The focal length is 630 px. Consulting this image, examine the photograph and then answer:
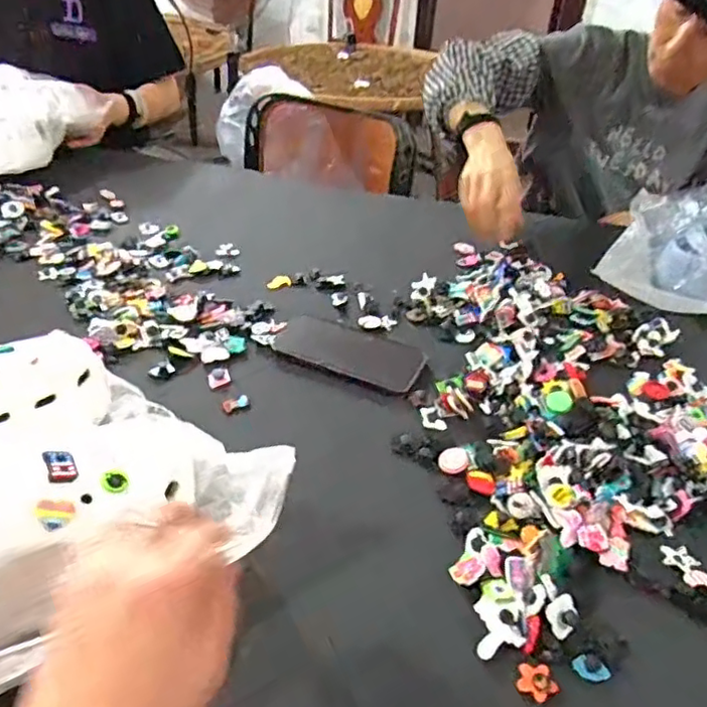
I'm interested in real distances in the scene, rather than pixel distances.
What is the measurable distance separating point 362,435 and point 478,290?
277 mm

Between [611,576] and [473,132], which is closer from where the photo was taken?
[611,576]

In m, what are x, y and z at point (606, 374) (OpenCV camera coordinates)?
(0.282, 0.023, 0.706)

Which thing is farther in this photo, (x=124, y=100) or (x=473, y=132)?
(x=124, y=100)

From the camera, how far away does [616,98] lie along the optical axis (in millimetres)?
1106

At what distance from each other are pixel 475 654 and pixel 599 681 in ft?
0.271

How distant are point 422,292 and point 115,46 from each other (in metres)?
0.875

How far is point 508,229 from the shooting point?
0.810m

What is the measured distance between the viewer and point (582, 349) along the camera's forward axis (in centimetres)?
73.2

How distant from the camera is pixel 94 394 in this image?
1.834 feet

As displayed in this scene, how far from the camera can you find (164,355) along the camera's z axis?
0.669 meters

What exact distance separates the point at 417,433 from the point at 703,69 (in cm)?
84.8

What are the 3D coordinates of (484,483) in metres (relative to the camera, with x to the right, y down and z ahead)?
(0.115, 0.114, 0.553)

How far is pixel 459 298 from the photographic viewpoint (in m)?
0.809

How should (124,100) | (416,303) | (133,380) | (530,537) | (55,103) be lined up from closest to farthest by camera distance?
1. (530,537)
2. (133,380)
3. (416,303)
4. (55,103)
5. (124,100)

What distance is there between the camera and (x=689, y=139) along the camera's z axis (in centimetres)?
110.9

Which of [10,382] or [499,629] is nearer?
[499,629]

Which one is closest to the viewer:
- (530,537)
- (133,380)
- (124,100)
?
(530,537)

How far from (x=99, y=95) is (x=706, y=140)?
1061mm

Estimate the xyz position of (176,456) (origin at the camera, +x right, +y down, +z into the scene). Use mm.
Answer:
(-136, 79, 486)

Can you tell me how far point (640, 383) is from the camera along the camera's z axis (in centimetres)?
69.7

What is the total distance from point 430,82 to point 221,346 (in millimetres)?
583

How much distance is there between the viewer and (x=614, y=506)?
0.528 metres
